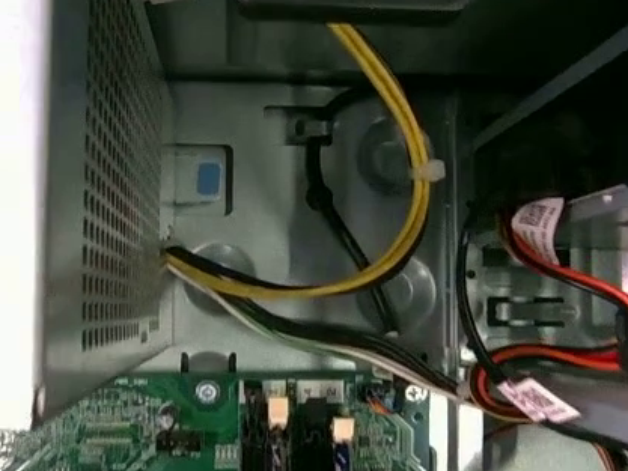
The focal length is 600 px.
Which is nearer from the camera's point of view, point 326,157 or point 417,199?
point 417,199

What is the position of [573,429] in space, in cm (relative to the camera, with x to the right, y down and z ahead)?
(6.5, 4.9, 15.1)

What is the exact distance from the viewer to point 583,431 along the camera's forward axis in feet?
0.488

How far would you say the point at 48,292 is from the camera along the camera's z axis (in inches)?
2.66

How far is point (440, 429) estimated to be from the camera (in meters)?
0.221

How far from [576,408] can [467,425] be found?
0.081m

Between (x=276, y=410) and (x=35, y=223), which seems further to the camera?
(x=276, y=410)

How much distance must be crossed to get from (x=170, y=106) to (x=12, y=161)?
15.2cm

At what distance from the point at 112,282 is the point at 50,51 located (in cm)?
4.8

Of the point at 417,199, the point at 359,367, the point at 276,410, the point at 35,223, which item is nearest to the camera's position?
the point at 35,223

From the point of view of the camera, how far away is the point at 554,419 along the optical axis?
14.3 centimetres

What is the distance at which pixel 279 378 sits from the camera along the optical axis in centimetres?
20.8

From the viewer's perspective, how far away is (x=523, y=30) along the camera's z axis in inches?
7.30

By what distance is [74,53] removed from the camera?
0.081 meters

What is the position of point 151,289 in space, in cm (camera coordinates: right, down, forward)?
(-4.4, 1.5, 15.9)

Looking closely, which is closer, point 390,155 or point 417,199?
point 417,199

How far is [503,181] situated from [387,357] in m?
0.069

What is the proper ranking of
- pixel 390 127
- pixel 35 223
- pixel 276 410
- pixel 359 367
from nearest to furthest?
pixel 35 223 → pixel 276 410 → pixel 359 367 → pixel 390 127

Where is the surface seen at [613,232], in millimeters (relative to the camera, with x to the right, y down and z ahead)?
(89, 0, 188)

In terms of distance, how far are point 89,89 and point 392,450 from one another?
16.7 centimetres

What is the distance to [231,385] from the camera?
0.205 m

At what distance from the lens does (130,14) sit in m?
0.127

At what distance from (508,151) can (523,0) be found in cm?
5.2
